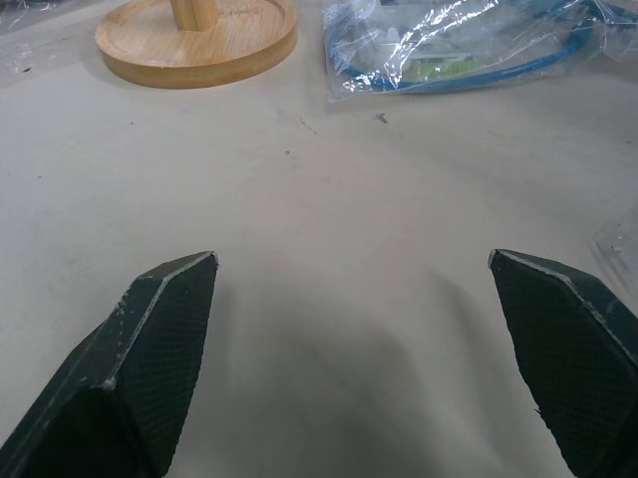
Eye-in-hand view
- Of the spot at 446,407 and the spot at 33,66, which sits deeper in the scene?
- the spot at 33,66
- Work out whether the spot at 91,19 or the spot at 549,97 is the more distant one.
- the spot at 91,19
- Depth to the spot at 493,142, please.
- 17.3cm
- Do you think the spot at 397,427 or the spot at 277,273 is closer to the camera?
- the spot at 397,427
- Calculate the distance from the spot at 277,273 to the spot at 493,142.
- 11.3cm
